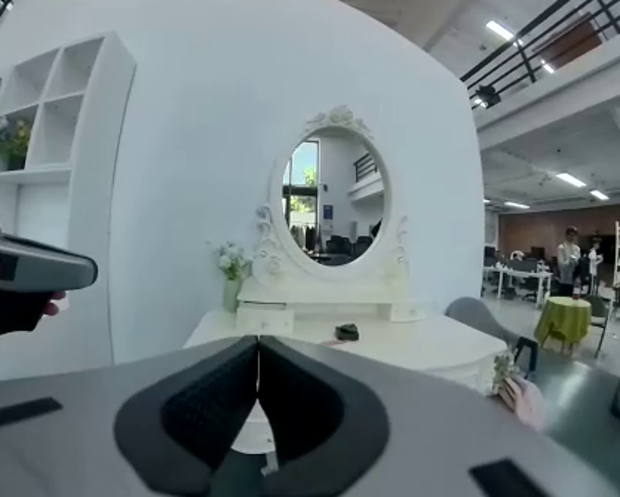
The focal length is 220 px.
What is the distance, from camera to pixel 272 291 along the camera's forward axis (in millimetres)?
821

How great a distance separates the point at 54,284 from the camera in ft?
0.334

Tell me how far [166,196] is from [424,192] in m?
1.159

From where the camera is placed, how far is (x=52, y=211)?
1.975 ft

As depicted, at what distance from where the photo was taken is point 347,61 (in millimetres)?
910

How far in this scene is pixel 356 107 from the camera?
925mm

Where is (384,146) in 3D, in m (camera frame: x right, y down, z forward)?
(0.353, -0.451, 0.961)

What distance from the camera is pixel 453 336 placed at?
0.725m

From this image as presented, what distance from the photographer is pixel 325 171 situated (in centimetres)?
92.9

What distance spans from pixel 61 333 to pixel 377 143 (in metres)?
1.429

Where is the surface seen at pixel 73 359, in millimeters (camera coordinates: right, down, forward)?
(-832, 454, 503)

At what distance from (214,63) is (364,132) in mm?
763

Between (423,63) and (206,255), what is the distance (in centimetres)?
156.2

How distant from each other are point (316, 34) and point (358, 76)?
31.6 cm

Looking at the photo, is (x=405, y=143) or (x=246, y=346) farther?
(x=405, y=143)

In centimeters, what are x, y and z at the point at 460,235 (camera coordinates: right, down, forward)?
(77.1, -5.3, 109.1)

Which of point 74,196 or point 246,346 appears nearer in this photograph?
point 246,346

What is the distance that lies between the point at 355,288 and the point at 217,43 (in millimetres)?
1302

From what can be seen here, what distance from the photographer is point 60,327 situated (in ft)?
1.489

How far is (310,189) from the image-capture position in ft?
3.003

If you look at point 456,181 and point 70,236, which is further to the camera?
point 456,181
